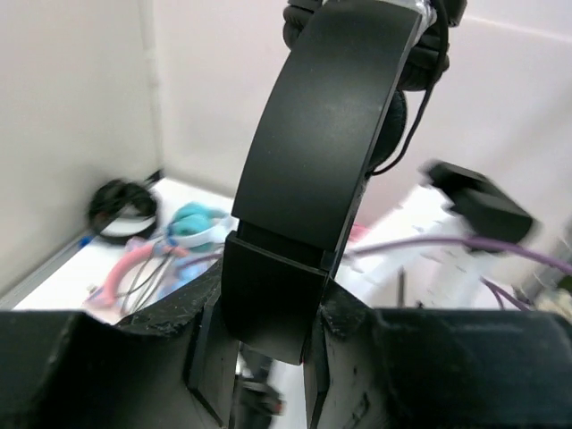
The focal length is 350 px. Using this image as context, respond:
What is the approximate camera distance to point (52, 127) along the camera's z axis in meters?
0.649

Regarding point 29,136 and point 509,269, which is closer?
point 29,136

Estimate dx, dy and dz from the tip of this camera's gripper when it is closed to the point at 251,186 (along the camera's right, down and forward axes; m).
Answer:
(-0.001, -0.023, -0.077)

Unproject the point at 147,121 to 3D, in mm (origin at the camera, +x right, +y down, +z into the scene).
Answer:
(-362, -251, 915)

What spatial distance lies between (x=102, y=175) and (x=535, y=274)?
3.492 feet

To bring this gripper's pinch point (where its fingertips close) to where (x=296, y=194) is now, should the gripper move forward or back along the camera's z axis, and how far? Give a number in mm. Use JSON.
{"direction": "back", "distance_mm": 79}

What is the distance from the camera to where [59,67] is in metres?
0.622

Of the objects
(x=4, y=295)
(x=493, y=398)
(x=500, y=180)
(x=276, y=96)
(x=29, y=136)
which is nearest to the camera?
(x=493, y=398)

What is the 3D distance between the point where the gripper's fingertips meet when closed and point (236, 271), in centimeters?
7.1

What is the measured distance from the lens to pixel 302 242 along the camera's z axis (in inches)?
2.87

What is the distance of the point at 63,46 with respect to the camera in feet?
2.026

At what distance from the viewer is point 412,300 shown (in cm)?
79.9

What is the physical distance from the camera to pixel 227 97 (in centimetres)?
83.8

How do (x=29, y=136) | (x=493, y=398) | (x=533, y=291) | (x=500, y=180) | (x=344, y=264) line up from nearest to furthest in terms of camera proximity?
1. (x=493, y=398)
2. (x=344, y=264)
3. (x=29, y=136)
4. (x=500, y=180)
5. (x=533, y=291)

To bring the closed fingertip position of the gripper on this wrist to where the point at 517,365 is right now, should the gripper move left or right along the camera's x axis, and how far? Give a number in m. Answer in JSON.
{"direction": "right", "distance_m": 0.028}

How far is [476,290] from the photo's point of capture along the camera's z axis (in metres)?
0.504

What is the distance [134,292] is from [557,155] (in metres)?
0.877

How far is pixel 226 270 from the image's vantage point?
3.14 inches

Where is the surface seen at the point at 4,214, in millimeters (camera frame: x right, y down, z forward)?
(-500, -5, 616)

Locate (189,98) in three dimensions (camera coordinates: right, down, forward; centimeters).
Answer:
(-24.0, -29.7, 87.3)

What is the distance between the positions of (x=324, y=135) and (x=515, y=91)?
73.4cm

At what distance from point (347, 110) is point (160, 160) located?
1042 mm

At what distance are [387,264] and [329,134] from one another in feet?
1.241

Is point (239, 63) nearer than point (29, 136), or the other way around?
point (29, 136)

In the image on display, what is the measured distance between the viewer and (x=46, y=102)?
0.622 metres

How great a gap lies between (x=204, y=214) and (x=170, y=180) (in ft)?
0.899
